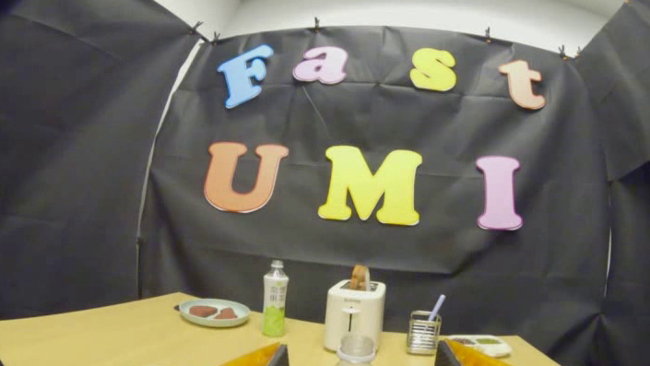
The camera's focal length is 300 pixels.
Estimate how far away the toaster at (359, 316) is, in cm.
64.7
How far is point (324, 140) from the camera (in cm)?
97.5
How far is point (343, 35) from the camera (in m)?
1.012
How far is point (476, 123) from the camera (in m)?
0.923
